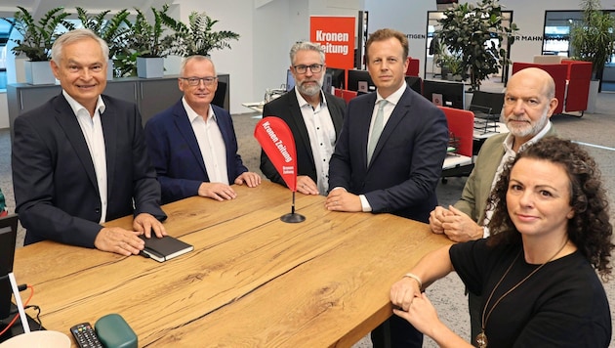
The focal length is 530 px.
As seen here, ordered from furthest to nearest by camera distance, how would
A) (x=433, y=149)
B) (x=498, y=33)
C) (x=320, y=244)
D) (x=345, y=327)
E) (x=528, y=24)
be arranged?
(x=528, y=24) > (x=498, y=33) > (x=433, y=149) > (x=320, y=244) > (x=345, y=327)

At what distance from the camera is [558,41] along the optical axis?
15.9 m

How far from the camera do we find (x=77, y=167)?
2111 millimetres

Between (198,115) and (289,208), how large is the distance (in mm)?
807

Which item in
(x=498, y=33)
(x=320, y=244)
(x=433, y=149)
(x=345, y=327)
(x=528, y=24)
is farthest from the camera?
(x=528, y=24)

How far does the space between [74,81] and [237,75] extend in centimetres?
898

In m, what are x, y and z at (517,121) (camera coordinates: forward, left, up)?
(2.09, -0.82, 0.20)

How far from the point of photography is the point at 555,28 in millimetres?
15797

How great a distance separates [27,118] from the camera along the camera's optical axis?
2.04 meters

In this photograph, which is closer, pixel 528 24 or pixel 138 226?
pixel 138 226

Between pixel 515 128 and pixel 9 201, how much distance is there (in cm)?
516

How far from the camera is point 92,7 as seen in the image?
9.22 m

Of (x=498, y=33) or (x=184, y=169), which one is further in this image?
(x=498, y=33)

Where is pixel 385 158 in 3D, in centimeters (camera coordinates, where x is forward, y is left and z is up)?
(247, -36, 7)

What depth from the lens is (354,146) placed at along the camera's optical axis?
2590 mm

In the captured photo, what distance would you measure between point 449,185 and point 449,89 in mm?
1368

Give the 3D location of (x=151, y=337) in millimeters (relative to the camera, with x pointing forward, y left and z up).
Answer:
(1340, 391, -410)

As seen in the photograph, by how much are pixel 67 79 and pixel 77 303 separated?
3.27 ft

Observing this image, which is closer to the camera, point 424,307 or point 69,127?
point 424,307

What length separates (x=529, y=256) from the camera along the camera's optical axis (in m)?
1.45

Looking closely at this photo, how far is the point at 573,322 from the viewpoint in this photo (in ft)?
4.13

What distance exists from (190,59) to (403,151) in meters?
1.24

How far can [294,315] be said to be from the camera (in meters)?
1.45
